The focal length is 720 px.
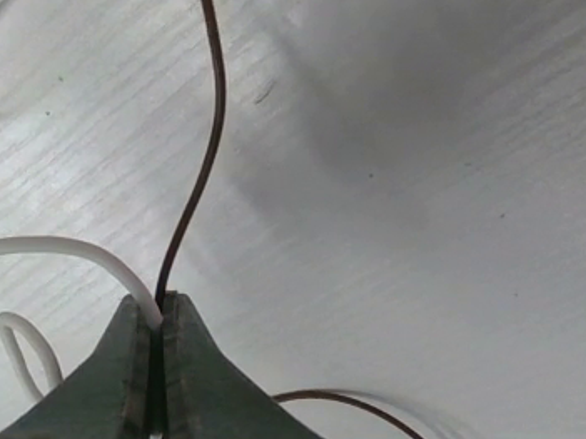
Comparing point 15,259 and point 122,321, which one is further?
point 15,259

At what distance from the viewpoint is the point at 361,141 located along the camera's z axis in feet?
0.55

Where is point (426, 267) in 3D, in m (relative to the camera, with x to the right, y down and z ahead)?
(0.031, 0.012, 0.182)

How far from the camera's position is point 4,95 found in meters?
0.18

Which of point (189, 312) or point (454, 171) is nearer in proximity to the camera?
point (189, 312)

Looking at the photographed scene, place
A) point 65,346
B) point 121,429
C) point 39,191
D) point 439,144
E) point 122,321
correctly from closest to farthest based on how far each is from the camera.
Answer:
point 121,429 < point 122,321 < point 439,144 < point 39,191 < point 65,346

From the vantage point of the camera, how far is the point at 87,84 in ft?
0.56

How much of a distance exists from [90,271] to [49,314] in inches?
0.98

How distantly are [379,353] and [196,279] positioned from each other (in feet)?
0.17

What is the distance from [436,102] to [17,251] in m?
0.12

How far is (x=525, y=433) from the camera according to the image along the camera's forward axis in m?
0.20

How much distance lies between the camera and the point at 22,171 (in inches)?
7.41

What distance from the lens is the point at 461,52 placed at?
0.509 feet

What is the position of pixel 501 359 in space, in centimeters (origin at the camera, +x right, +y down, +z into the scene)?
(5.0, 3.5, 19.1)

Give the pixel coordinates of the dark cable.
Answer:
(221, 100)

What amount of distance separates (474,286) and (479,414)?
0.04m

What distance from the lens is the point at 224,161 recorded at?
0.18 metres

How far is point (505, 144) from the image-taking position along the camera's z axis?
0.537ft
